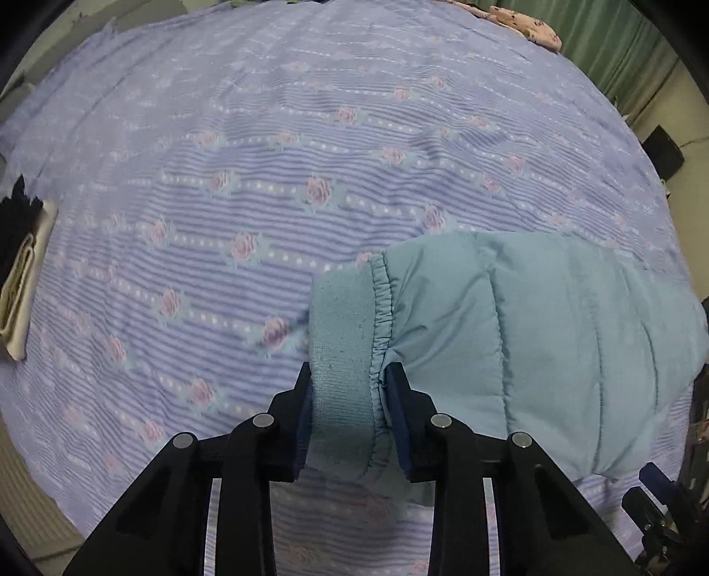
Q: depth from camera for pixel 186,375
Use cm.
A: ~14.8 centimeters
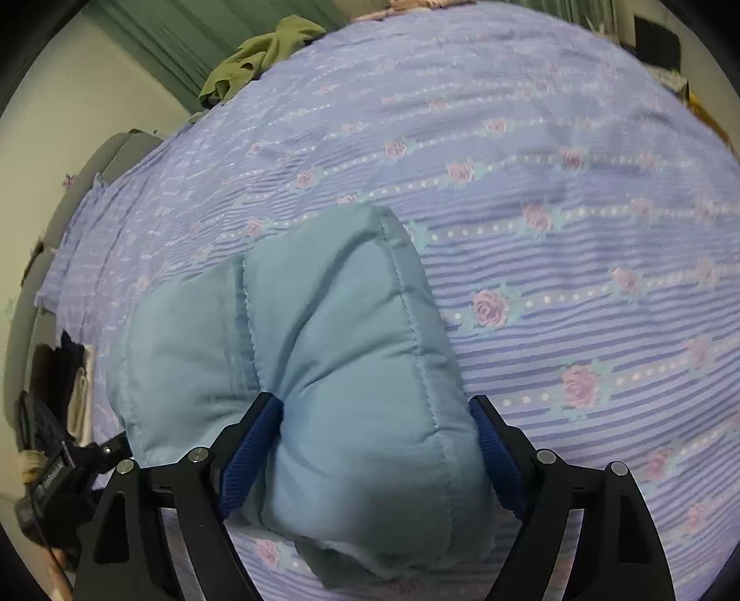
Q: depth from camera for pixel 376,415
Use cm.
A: ~9.1 centimeters
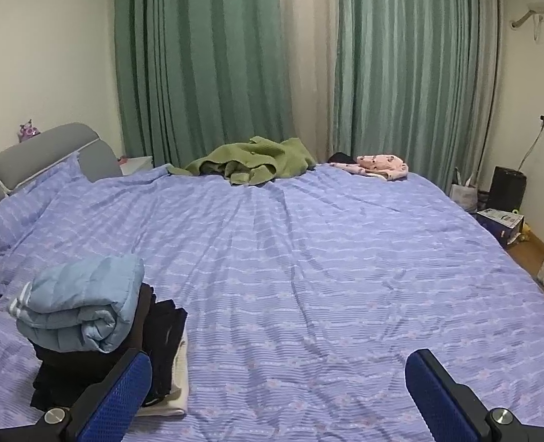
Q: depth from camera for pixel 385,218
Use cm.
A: ~112.4 centimeters
